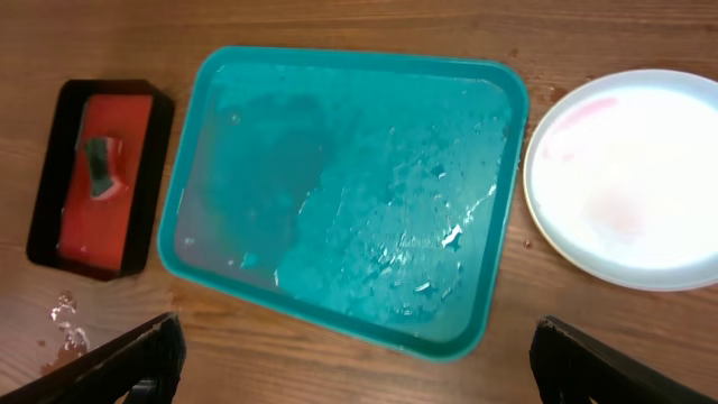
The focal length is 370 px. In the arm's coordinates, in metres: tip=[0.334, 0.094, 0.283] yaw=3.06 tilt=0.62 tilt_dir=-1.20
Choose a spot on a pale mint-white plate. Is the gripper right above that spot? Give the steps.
Pale mint-white plate: at (628, 174)
Spot straight below the gripper: (441, 268)
Gap right in the image: about 0.168 m
Gap up in the image: about 0.087 m
Image right, in the arm's axes = (cos(yaw), sin(yaw)) = (cos(3.06), sin(3.06)) = (-0.997, 0.082)
Image up, in the arm's axes = (-sin(yaw), cos(yaw)) = (-0.082, -0.997)
Move = gap right * image right + gap up * image up = 0.168 * (-0.997, 0.082) + 0.087 * (-0.082, -0.997) = (-0.175, -0.073) m
New position = tip + move = (0.334, 0.094) + (-0.175, -0.073) = (0.159, 0.021) m
Length of the move = sqrt((-0.175)^2 + (-0.073)^2) = 0.190 m
Lined up (within 0.02 m)? 0.190 >= 0.02, so no
